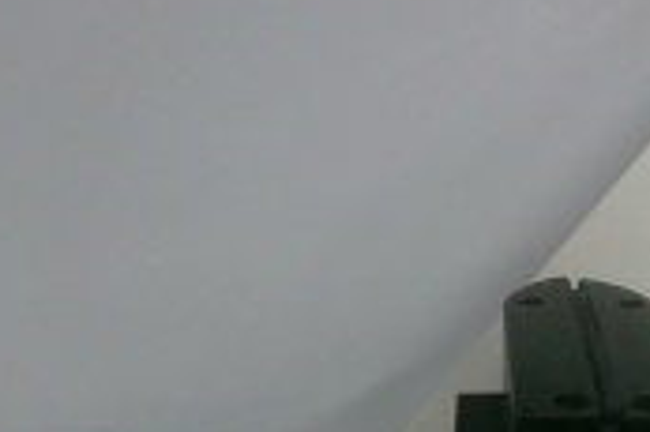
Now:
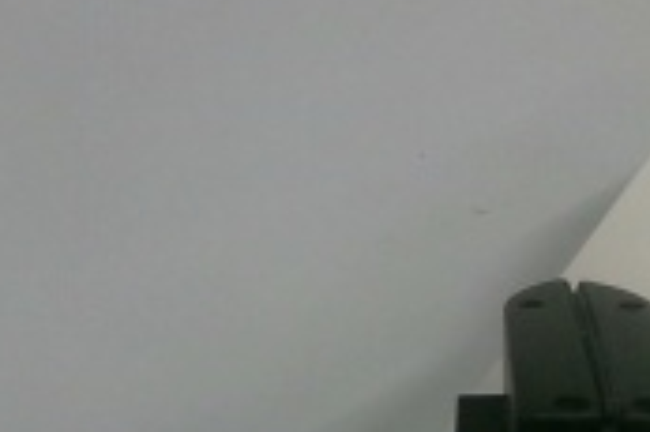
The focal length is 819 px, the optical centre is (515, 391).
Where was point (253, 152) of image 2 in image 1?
out of view
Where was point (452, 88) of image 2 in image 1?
out of view
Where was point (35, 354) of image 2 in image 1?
[338, 39]
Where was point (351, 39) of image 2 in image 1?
out of view
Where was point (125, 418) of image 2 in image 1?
[417, 89]
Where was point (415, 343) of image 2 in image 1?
out of view
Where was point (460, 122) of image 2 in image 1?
out of view
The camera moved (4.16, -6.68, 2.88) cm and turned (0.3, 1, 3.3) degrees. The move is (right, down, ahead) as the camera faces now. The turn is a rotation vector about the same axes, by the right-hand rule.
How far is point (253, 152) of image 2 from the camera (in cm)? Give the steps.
Match in image 1: out of view, so can't triangulate
Depth ≈ 17.0 cm
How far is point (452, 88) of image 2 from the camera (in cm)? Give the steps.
Match in image 1: out of view, so can't triangulate
Depth ≈ 18.0 cm
